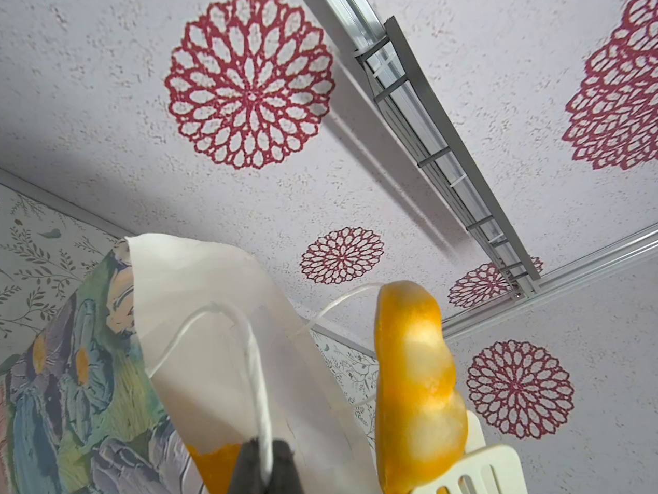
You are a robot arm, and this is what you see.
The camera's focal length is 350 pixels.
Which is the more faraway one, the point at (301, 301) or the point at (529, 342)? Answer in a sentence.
The point at (529, 342) sits farther back.
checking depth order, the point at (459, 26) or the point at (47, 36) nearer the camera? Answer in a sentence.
I'd say the point at (47, 36).
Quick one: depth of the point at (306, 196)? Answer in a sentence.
The camera is 0.585 m from the point at (306, 196).
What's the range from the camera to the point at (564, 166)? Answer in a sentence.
The camera is 0.676 m from the point at (564, 166).
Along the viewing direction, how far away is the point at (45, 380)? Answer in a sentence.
It's 0.193 m away.
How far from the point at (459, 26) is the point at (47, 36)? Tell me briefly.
Close to 0.459 m.
